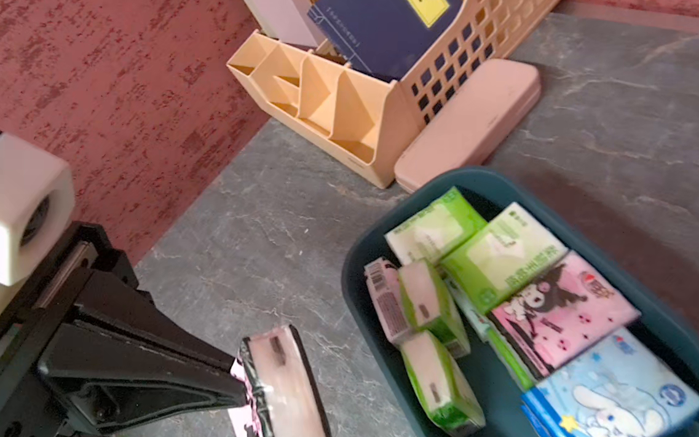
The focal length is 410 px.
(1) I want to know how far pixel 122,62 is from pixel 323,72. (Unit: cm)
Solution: about 29cm
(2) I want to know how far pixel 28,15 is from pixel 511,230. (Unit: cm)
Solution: about 60cm
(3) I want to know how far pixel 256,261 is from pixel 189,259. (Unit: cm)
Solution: about 13cm
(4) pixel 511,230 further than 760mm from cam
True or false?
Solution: false
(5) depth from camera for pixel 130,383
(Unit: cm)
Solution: about 16cm
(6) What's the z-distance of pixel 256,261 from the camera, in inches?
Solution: about 21in
